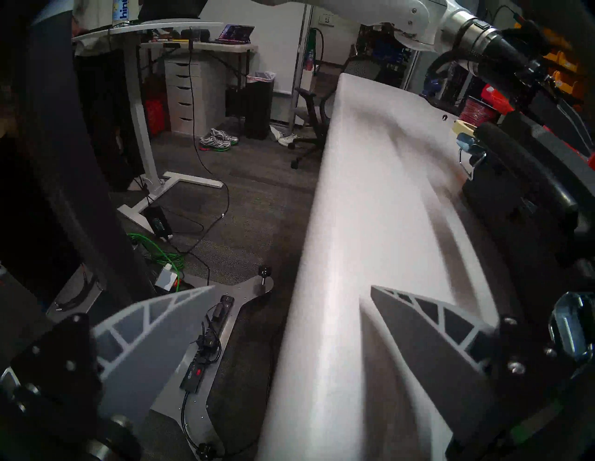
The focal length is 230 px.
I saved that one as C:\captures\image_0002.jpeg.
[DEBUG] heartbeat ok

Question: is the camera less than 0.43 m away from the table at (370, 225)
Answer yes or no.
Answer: yes

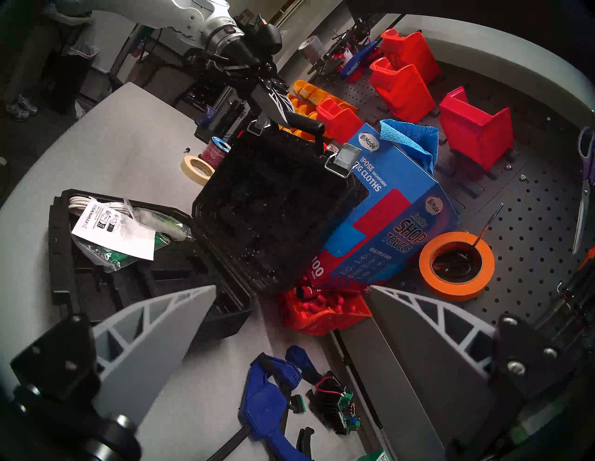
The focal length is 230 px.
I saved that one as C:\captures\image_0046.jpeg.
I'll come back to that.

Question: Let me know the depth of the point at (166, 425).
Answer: 0.210 m

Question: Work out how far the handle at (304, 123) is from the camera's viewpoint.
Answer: 0.327 m

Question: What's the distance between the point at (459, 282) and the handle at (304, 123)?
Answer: 0.348 m

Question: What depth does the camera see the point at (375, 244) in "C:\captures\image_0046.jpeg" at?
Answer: 0.331 m

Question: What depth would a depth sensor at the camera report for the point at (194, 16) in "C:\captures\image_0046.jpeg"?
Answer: 0.314 m

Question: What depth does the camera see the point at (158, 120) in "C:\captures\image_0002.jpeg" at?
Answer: 1.953 m

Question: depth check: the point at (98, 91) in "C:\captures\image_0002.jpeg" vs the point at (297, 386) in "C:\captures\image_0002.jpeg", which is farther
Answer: the point at (98, 91) in "C:\captures\image_0002.jpeg"

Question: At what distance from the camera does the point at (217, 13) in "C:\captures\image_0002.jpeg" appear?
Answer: 1.813 m

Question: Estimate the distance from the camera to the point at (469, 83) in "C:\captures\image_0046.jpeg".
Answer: 0.459 m

